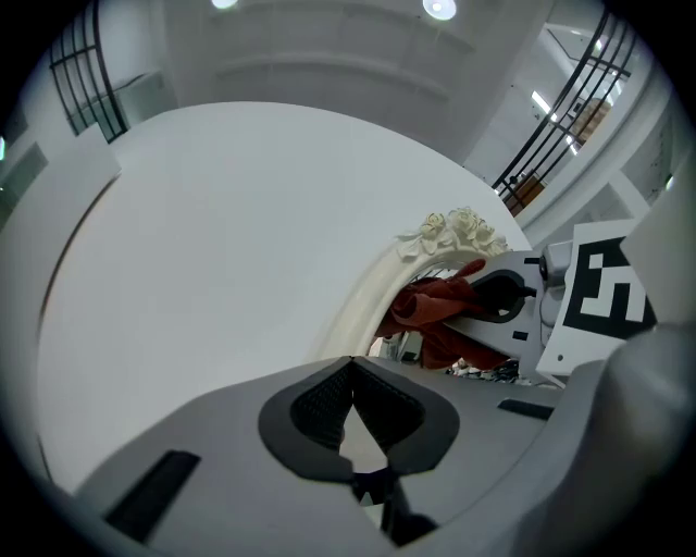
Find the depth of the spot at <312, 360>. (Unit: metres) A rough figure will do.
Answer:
0.13
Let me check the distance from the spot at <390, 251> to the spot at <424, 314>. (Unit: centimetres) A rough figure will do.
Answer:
9
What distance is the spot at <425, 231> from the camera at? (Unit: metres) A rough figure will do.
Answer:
0.20
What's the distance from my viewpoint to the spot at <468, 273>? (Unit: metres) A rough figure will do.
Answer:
0.16
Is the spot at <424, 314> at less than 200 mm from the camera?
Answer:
Yes
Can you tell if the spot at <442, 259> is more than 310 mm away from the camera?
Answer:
No
